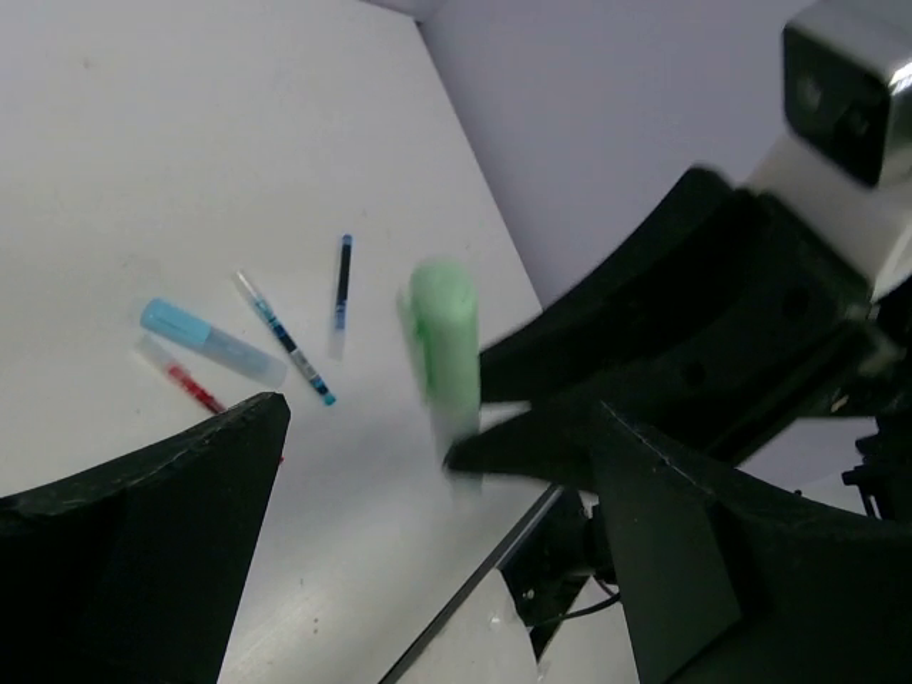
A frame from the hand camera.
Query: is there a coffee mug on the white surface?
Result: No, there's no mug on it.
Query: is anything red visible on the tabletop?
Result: Yes, there's a thin pen-like item with red on it.
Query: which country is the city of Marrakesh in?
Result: Morocco
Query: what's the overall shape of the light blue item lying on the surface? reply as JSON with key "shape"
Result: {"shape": "cylindrical"}
